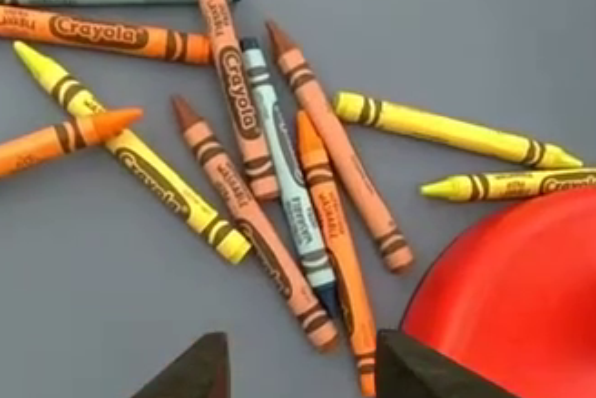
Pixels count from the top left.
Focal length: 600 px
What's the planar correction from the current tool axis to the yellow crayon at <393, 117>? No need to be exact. 4 centimetres to the right / 3 centimetres up
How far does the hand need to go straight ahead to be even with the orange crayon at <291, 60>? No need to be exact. Approx. 10 centimetres
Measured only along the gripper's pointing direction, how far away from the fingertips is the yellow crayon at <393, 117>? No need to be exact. Approx. 10 centimetres
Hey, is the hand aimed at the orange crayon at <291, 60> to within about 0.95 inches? No
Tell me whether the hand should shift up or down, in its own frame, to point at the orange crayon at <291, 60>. Up
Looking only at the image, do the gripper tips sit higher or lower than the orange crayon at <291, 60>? Lower
